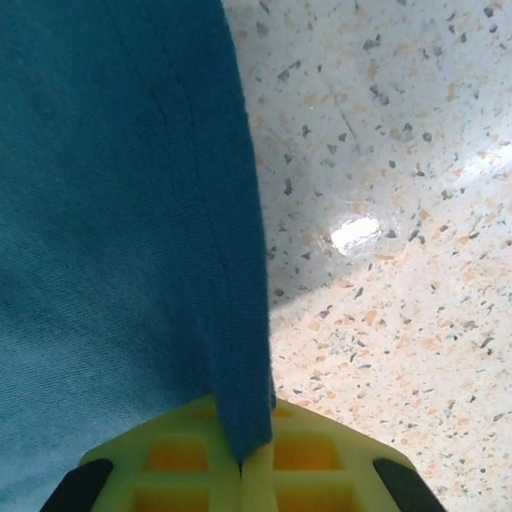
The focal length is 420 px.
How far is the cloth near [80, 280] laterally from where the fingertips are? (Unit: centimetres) Roughly 3.9 centimetres left for the cloth near [80, 280].
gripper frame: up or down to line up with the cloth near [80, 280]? It's up in the gripper's frame.
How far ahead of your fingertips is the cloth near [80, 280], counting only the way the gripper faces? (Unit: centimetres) About 1.9 centimetres along the axis.
